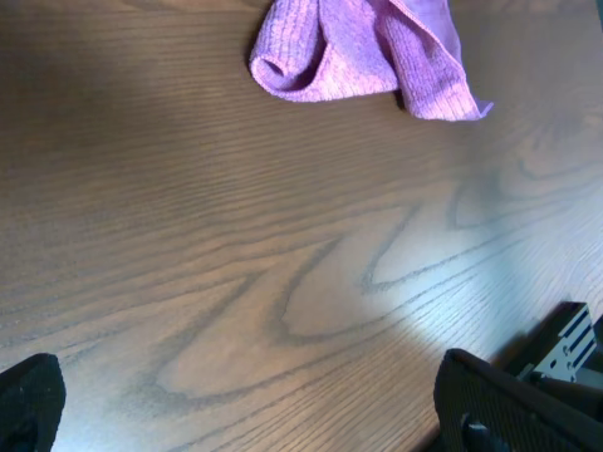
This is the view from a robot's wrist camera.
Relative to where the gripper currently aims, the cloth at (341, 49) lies 74 mm to the right and 57 mm up.
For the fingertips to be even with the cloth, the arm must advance 261 mm.
